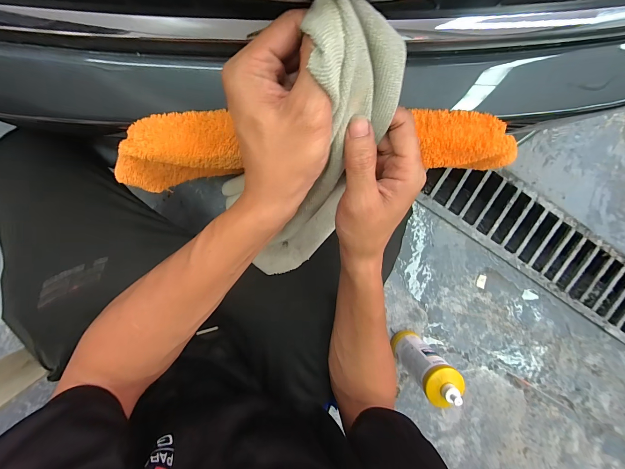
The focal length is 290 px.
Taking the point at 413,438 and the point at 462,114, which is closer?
the point at 462,114

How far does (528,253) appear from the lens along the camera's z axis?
2.563 feet

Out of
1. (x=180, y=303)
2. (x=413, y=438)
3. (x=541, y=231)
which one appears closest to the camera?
(x=180, y=303)

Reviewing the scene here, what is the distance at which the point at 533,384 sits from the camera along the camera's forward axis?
2.637ft

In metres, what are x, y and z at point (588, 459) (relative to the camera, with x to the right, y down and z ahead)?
(0.770, 0.628, 0.817)

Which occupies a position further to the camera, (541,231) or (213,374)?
(541,231)

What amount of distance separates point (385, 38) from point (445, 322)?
0.76 metres

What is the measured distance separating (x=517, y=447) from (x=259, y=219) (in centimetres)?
104.4

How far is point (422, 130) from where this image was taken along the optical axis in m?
0.27

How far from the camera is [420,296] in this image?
30.41 inches

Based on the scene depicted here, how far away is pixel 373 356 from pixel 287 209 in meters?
0.23

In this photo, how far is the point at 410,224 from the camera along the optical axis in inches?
29.47

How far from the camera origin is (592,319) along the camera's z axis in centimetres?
80.0

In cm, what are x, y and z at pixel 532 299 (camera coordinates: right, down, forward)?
(59.3, 17.5, 78.9)

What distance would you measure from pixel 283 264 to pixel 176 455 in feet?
0.74

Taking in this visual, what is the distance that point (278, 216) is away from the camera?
0.22 metres

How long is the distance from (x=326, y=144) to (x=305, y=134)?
0.02 meters

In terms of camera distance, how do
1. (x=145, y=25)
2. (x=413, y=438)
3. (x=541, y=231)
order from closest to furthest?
1. (x=145, y=25)
2. (x=413, y=438)
3. (x=541, y=231)

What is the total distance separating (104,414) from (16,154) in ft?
1.18

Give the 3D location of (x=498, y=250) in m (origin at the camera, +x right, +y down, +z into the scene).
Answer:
(0.500, 0.043, 0.784)

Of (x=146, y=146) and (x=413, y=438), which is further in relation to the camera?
(x=413, y=438)

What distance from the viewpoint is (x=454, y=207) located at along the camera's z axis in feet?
2.52

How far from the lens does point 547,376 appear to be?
80.7 cm
